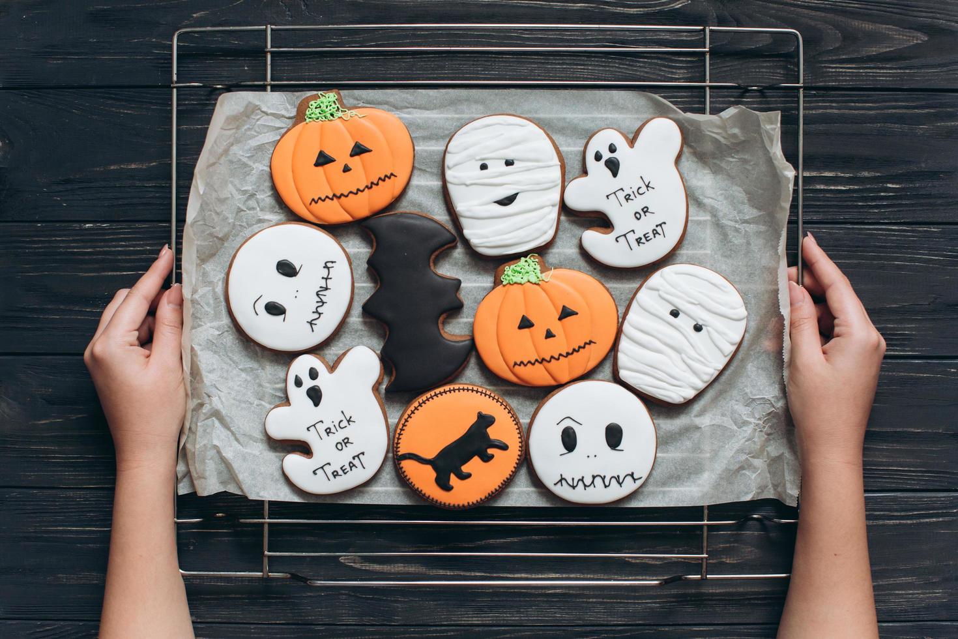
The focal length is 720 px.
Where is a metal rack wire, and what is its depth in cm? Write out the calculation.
Location: (500, 28)
Endpoints: (491, 28), (538, 583)
Size in the image = sqrt((538 - 491)^2 + (583 - 28)^2) = 557 px
Actual size ≈ 39.6 cm
Depth = focal length * actual size / size in the image = 720 * 39.6 / 557 = 51.2 cm
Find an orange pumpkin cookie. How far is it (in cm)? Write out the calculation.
Location: (341, 160)
Endpoints: (272, 171), (414, 148)
Size in the image = sqrt((414 - 272)^2 + (171 - 148)^2) = 144 px
Actual size ≈ 10.2 cm
Depth = focal length * actual size / size in the image = 720 * 10.2 / 144 = 51.0 cm
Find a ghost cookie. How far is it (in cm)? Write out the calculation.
Location: (333, 420)
Endpoints: (324, 493), (343, 353)
Size in the image = sqrt((343 - 324)^2 + (493 - 353)^2) = 141 px
Actual size ≈ 10.0 cm
Depth = focal length * actual size / size in the image = 720 * 10.0 / 141 = 51.1 cm
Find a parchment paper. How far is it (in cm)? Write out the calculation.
Location: (715, 240)
Endpoints: (184, 293), (783, 293)
Size in the image = 783 - 184 = 599 px
Actual size ≈ 42.7 cm
Depth = focal length * actual size / size in the image = 720 * 42.7 / 599 = 51.3 cm
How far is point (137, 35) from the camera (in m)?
0.54
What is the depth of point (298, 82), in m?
0.51
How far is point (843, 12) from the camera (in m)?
0.53
